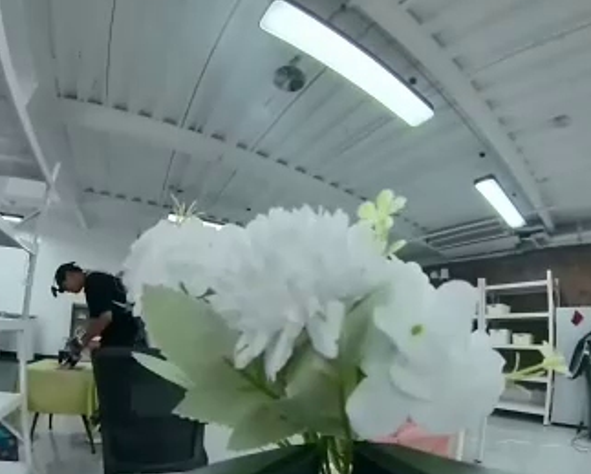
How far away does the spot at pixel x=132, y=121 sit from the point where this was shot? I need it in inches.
93.1 inches
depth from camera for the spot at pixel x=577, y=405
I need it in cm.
187.0 centimeters
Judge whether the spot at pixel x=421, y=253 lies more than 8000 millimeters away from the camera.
no
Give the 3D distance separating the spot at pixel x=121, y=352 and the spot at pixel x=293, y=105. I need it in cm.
214.2 centimeters
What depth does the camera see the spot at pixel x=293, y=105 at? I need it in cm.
231.2 centimeters
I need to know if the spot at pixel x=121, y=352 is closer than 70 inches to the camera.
yes
